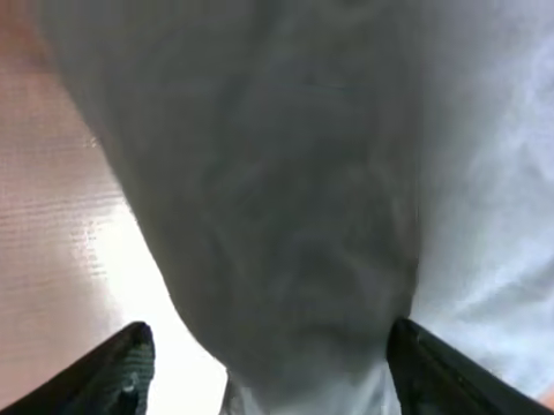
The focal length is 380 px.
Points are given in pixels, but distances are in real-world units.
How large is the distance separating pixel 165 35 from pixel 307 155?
0.07m

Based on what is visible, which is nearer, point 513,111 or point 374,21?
point 374,21

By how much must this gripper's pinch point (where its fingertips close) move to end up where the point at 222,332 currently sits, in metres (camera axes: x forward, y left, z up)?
(0.073, 0.023, -0.023)

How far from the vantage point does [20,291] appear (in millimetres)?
153

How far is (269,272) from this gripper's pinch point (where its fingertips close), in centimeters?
7.2

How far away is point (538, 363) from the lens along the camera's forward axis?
29.5 cm

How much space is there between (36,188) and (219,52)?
0.282ft

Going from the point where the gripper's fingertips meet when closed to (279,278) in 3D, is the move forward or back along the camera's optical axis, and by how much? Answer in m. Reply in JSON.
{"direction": "forward", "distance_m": 0.073}

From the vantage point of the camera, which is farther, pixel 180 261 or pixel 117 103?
pixel 180 261

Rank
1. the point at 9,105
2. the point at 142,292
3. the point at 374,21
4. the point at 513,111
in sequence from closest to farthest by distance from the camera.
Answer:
the point at 9,105
the point at 374,21
the point at 142,292
the point at 513,111

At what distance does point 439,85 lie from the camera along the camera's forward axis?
17.3 centimetres

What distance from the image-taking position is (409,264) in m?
0.20

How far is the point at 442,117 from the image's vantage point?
0.18 metres

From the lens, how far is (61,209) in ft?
0.47

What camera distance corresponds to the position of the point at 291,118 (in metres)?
0.16

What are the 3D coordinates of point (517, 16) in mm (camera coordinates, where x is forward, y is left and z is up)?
(168, -108, 86)

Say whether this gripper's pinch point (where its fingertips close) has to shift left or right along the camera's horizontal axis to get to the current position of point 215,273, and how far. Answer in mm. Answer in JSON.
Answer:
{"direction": "left", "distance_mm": 25}

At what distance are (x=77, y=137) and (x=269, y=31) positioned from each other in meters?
0.08

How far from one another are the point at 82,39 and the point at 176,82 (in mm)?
33

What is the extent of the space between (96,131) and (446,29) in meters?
0.15

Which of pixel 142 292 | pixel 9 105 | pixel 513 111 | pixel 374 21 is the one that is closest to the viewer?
pixel 9 105

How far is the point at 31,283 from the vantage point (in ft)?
0.50

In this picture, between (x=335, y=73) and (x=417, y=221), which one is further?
(x=417, y=221)

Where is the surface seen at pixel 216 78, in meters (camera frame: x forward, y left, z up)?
(0.142, 0.023, 0.049)

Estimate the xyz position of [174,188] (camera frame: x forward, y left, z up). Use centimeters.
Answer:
(15.4, 4.2, 0.8)

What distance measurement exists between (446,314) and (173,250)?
0.547ft

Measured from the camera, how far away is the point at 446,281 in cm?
21.9
